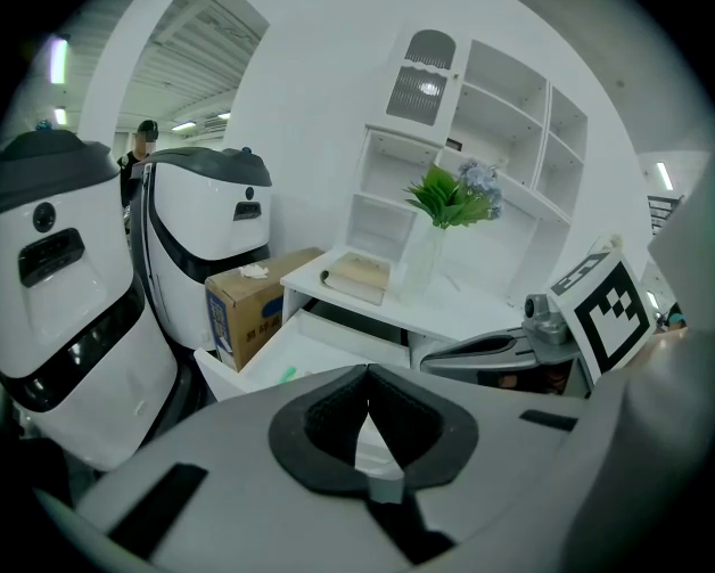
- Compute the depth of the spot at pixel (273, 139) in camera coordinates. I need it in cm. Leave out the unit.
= 78.1
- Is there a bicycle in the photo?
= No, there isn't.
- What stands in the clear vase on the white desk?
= A bunch of blue flowers with green leaves is in the clear vase.
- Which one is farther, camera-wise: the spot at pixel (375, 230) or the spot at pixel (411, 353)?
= spot at pixel (375, 230)
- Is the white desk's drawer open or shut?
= It is open.
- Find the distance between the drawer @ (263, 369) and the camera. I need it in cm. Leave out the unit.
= 34.1
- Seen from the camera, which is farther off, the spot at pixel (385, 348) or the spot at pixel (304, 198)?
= spot at pixel (304, 198)
